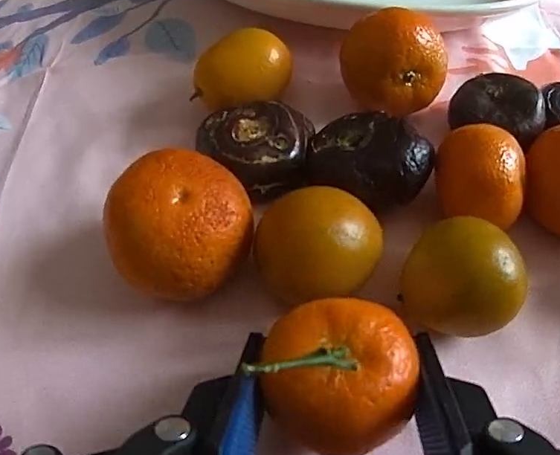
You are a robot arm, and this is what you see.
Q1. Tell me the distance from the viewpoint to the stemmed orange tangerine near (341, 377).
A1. 0.094 m

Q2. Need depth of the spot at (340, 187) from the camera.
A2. 0.148 m

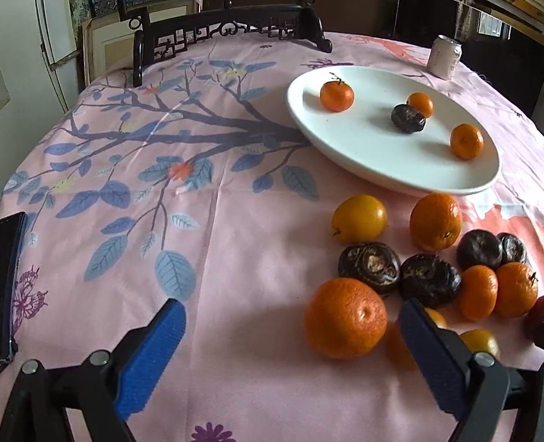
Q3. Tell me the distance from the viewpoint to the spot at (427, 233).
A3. 0.179 m

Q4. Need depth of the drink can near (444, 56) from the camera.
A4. 0.415 m

